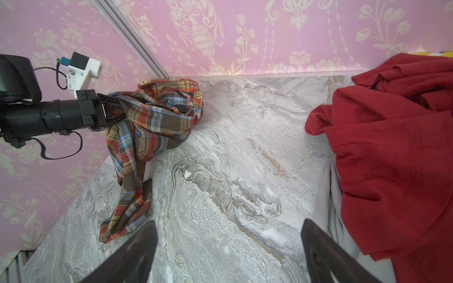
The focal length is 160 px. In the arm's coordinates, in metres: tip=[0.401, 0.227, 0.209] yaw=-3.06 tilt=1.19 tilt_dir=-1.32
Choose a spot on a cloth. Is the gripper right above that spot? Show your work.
Cloth: pixel (151, 115)
Spot straight below the gripper: (276, 256)
Error right in the picture ≈ -0.200 m
Error up in the picture ≈ 0.235 m
Picture right, in the arm's axes = (cos(yaw), sin(yaw)) = (cos(-3.06), sin(-3.06)) = (-0.997, -0.082)
Picture up, in the arm's axes = (-sin(yaw), cos(yaw)) = (0.082, -0.997)
Move = error right · picture right + error up · picture up = -0.200 · (-0.997, -0.082) + 0.235 · (0.082, -0.997) = (0.219, -0.218) m
Goal = tip + move = (0.401, 0.227) + (0.219, -0.218) = (0.620, 0.009) m
Distance to move = √(0.219² + (-0.218)²) = 0.309 m
Lined up (within 0.02 m)? 0.309 ≥ 0.02, so no
